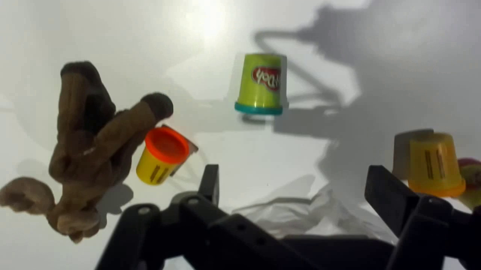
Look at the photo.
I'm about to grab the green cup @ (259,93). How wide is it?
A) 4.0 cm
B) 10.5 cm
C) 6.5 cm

A

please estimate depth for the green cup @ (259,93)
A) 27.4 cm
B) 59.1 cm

A

